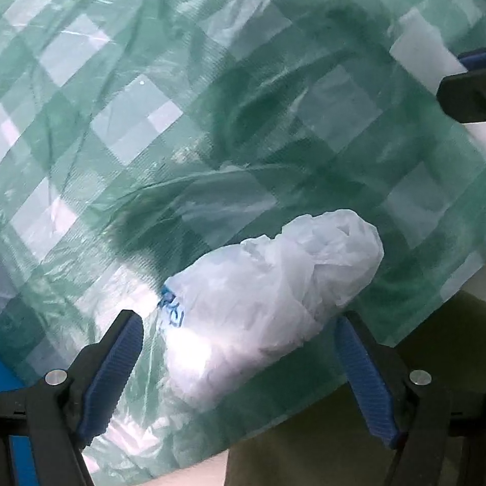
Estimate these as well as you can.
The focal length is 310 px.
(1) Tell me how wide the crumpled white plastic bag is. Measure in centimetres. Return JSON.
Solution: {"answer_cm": 5}
